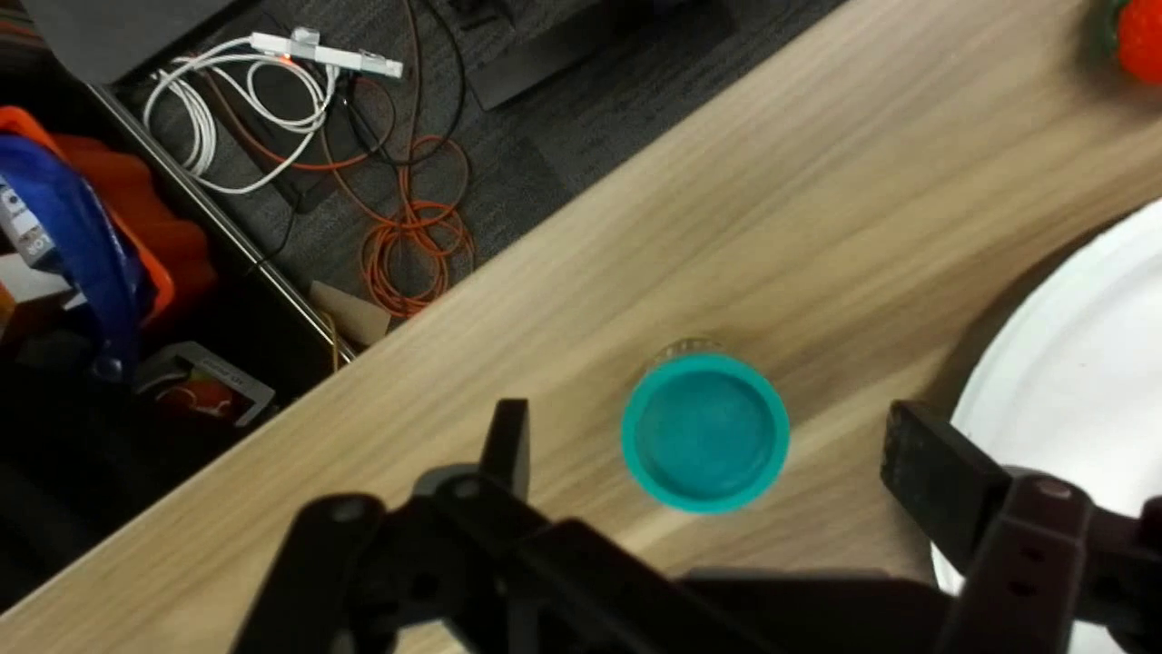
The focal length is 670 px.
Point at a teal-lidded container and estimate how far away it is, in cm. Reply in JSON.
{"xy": [707, 432], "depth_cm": 20.8}
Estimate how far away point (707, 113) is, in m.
0.23
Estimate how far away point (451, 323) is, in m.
0.26
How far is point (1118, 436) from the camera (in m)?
0.24
